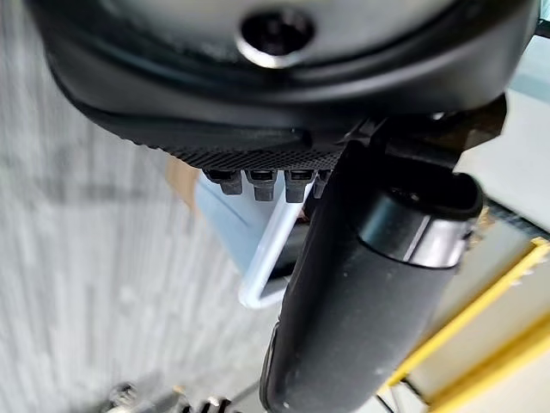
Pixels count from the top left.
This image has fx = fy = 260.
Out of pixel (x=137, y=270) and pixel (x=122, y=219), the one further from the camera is pixel (x=137, y=270).
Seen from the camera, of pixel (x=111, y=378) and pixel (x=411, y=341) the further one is pixel (x=111, y=378).
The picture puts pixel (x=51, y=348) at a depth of 831 mm.
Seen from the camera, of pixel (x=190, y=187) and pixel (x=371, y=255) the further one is pixel (x=190, y=187).
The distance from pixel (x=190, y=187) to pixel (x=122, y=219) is 244 mm.
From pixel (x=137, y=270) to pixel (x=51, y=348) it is 361 mm.
